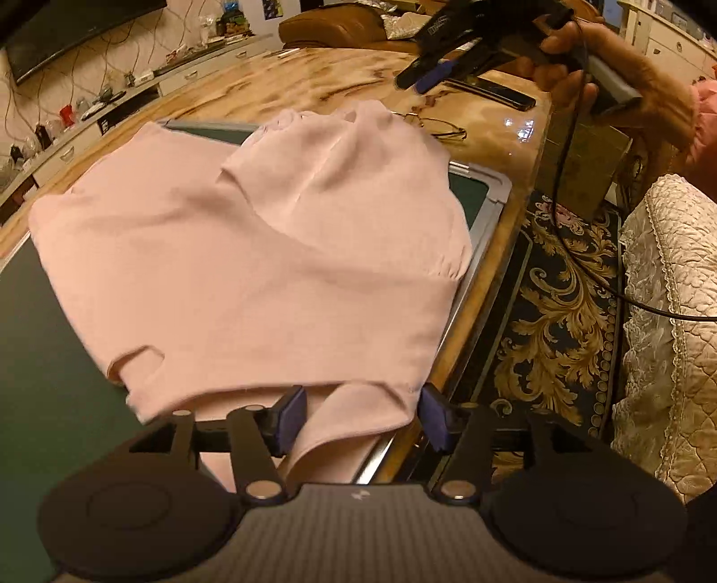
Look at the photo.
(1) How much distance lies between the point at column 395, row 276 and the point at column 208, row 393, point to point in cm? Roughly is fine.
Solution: Approx. 13 centimeters.
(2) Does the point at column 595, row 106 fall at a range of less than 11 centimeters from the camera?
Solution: No.
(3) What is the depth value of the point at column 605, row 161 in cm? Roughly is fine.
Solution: Approx. 82 centimeters.
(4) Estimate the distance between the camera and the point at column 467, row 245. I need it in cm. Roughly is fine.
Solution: Approx. 22 centimeters.
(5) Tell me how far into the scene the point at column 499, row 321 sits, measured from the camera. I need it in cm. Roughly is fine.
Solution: Approx. 78 centimeters.
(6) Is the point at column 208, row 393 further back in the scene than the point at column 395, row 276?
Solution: No.
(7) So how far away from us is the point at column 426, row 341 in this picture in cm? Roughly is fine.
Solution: Approx. 18 centimeters.
